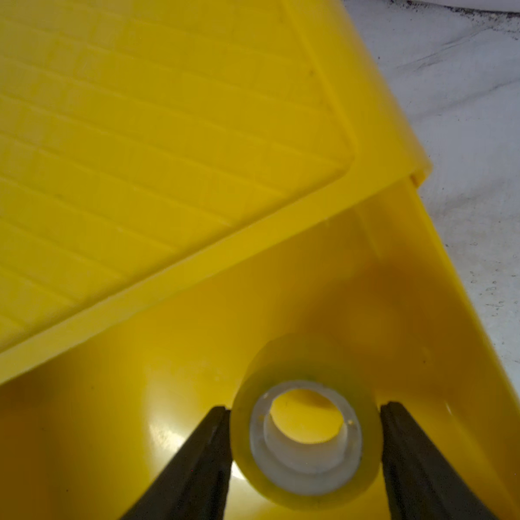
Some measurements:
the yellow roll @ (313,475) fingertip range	1.4cm
